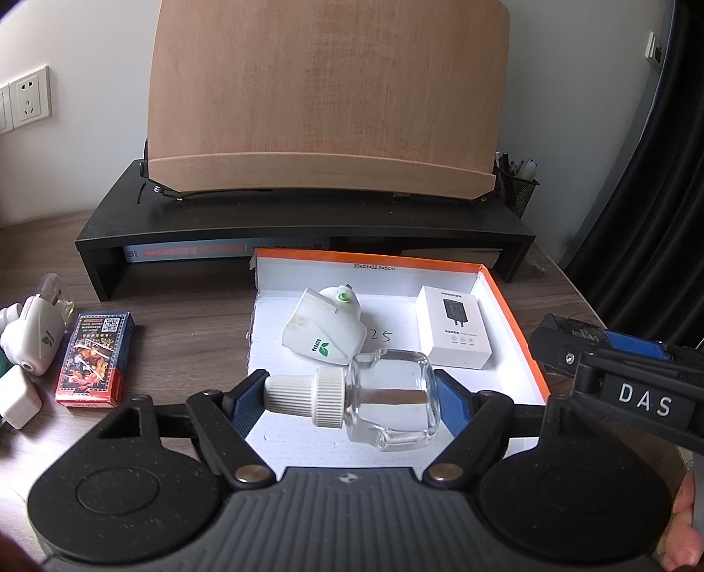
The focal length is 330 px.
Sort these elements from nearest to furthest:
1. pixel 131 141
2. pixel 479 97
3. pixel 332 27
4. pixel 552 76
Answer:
pixel 332 27 < pixel 479 97 < pixel 131 141 < pixel 552 76

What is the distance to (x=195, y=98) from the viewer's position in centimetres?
23.8

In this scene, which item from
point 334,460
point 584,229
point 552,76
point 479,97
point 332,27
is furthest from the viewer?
point 584,229

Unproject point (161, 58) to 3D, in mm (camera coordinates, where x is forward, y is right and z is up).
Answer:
(206, -177, 227)

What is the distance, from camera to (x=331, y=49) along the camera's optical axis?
247 mm

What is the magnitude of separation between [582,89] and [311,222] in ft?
1.982

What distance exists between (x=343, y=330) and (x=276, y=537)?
7.64 inches

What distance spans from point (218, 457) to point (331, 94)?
0.313 meters

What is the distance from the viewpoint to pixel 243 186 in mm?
284

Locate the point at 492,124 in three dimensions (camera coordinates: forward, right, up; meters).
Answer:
(0.323, 0.168, 0.209)

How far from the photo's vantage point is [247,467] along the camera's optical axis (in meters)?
0.063

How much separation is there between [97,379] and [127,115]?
350mm

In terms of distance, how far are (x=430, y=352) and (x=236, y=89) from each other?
295 mm

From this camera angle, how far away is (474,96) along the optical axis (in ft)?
0.987

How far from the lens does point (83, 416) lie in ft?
0.598

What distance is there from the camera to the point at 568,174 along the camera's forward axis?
1.824ft

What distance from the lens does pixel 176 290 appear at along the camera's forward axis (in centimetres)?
29.3

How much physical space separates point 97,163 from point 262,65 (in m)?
0.303

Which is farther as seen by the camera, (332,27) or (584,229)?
(584,229)

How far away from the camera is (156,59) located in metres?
0.204

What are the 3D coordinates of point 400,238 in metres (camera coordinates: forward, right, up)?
(0.333, 0.052, 0.065)

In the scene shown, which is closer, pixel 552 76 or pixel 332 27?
pixel 332 27

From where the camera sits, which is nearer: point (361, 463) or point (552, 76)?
point (361, 463)
